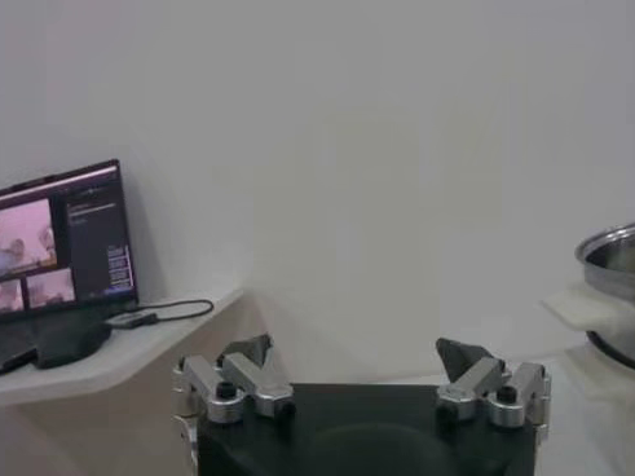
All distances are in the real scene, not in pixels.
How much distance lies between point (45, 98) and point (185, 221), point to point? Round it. about 36 centimetres
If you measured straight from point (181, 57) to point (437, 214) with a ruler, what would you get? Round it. about 50 centimetres
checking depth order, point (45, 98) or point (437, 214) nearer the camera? point (437, 214)
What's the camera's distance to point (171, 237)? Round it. about 77 centimetres
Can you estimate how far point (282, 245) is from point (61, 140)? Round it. about 47 centimetres
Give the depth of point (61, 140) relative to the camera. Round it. about 81 centimetres
